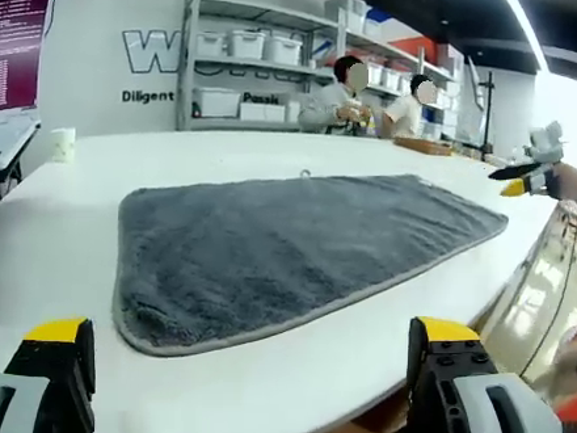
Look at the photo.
[request] How far does the camera sit from the grey towel near [283, 255]?
[reply] ~28 cm.
[request] In three-dimensional space, how far apart are the white table near [218, 404] and the cup near [62, 143]?
[reply] ~71 cm.
[request] I'd like the distance from the camera to the spot at [53, 311].
[reply] ~15 cm.
[request] How far from the camera would you say the spot at [176, 358] is?
[reply] ~16 cm.
[request] If I drew a straight line from the grey towel near [283, 255] to the spot at [261, 55], how long would it be?
[reply] ~249 cm.
